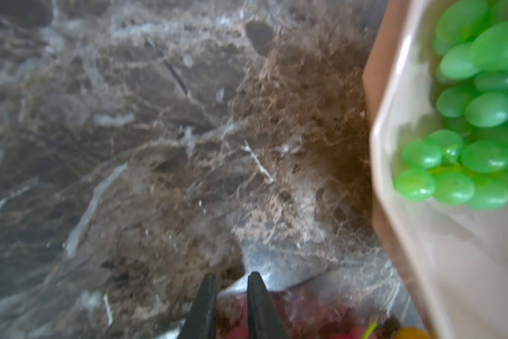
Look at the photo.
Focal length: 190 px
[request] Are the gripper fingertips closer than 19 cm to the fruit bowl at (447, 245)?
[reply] Yes
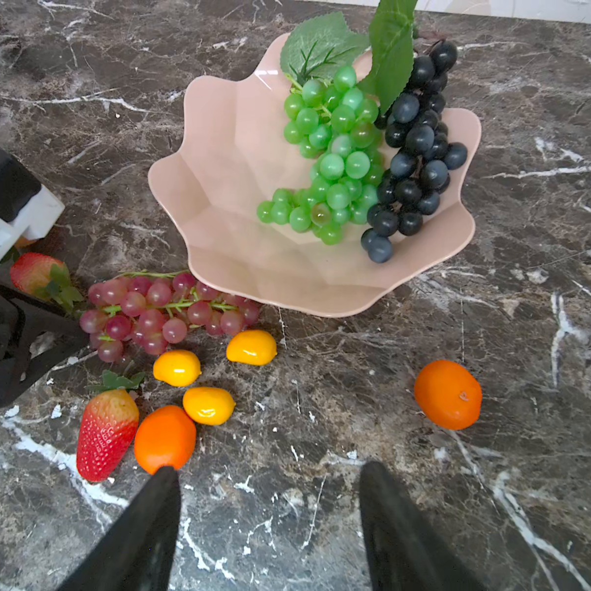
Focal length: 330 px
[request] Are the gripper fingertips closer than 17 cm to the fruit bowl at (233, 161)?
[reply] No
